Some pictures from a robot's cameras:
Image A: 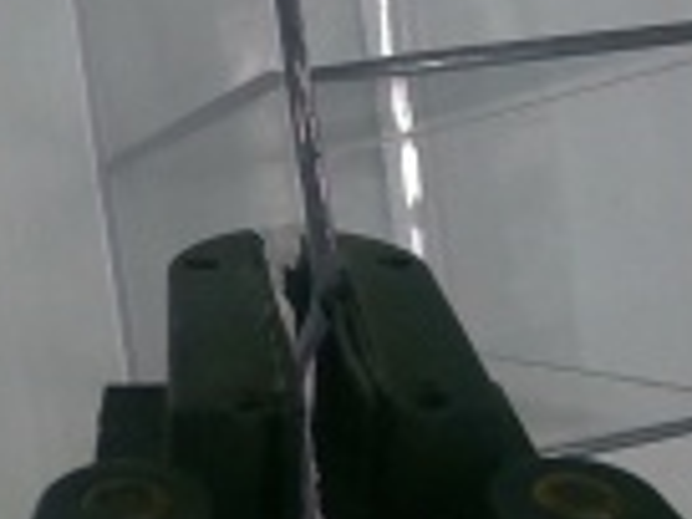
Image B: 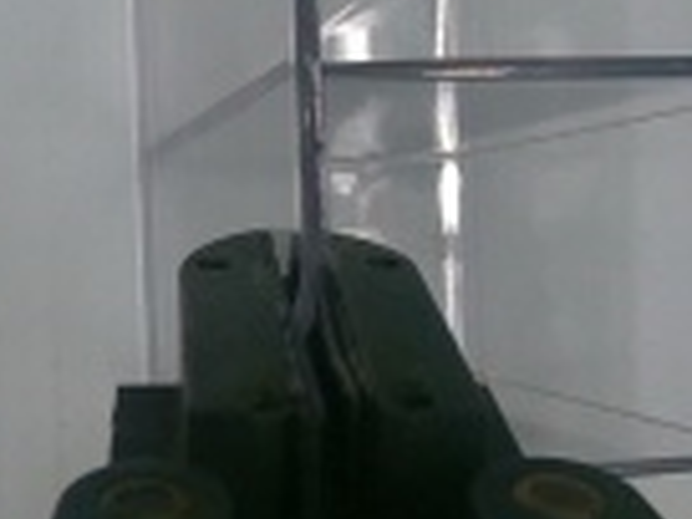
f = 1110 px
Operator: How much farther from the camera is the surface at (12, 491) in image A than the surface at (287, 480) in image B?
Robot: 9 cm
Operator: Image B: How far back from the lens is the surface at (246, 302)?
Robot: 10 cm
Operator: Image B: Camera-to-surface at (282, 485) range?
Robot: 8 cm
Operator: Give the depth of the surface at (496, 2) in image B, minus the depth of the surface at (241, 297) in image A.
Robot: 12 cm
